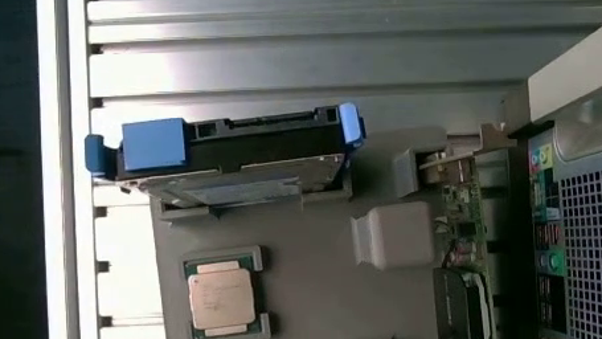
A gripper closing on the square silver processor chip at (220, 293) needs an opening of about 42 mm.
